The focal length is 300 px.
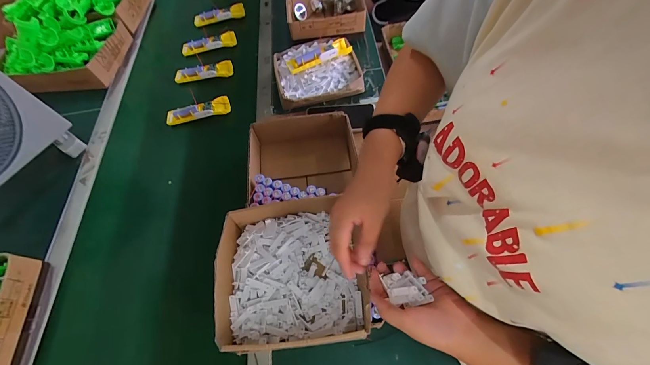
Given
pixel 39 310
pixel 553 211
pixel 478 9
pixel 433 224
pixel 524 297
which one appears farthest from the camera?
pixel 39 310

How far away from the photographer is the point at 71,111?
825 mm

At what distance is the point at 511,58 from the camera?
8.29 inches

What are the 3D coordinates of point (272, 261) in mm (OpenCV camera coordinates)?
(-80, 121, 453)

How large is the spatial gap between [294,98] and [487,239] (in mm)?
552

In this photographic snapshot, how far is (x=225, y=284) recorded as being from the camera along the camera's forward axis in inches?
16.87

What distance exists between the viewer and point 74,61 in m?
0.840

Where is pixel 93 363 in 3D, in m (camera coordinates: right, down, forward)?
(-0.552, 0.431, 0.706)

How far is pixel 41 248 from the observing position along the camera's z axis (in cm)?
74.3

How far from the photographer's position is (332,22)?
77.4 cm

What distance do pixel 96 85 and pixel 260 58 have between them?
1.588 ft

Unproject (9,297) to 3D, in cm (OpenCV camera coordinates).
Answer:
(-55.3, 20.1, 52.0)

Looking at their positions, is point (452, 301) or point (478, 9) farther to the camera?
point (452, 301)

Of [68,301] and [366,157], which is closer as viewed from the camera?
[366,157]

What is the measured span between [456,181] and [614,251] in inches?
5.01

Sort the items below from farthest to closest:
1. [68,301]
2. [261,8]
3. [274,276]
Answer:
1. [261,8]
2. [68,301]
3. [274,276]

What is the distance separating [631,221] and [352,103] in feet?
1.973

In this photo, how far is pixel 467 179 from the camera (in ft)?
0.861

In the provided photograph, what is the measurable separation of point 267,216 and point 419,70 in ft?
1.021

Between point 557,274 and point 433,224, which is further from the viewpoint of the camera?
point 433,224

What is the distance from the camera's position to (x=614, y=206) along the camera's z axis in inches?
6.64

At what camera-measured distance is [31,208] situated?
72.1cm

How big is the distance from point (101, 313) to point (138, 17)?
922mm
